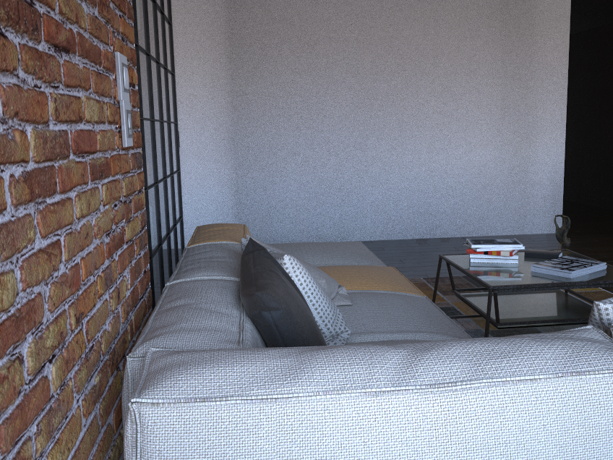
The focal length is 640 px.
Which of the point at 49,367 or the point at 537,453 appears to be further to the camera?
the point at 537,453

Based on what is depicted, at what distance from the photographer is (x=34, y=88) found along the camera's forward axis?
3.56 ft

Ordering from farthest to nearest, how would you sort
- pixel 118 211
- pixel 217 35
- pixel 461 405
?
pixel 217 35
pixel 118 211
pixel 461 405

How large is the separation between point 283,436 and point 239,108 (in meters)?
5.25

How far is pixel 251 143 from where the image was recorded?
245 inches

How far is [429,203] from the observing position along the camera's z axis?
6469mm

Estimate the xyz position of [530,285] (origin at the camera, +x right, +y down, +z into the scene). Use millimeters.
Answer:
(1007, 248, 2842)

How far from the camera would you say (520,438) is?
1.19m

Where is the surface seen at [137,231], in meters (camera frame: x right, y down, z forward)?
(-0.52, 0.00, 2.00)

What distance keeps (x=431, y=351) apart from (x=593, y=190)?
8400 millimetres

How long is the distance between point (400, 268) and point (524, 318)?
82.9 inches

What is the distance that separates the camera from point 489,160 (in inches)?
254

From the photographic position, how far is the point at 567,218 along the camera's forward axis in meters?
3.48

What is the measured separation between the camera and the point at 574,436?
1.21 m

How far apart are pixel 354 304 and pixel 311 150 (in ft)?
12.8

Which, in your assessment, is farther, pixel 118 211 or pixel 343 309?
pixel 343 309

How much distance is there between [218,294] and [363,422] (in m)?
0.80

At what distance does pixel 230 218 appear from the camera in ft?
20.7

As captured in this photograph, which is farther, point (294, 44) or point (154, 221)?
point (294, 44)

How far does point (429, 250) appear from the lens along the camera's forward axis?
19.2ft

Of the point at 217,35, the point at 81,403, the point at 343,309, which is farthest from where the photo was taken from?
the point at 217,35

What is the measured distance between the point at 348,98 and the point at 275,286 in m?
4.72

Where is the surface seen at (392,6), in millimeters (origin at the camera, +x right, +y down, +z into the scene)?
(830, -2140, 6144)
